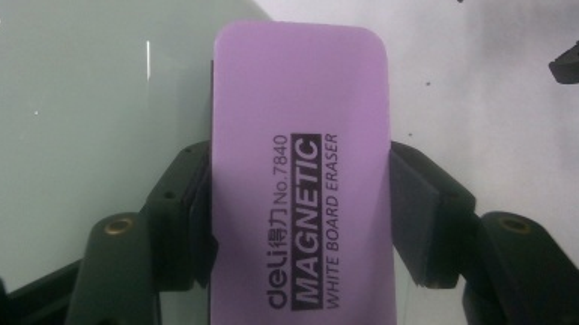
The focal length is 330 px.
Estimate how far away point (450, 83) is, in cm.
24.4
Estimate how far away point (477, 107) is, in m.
0.23
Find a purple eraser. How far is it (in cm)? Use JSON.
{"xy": [303, 271], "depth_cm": 7.6}
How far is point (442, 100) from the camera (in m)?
0.24
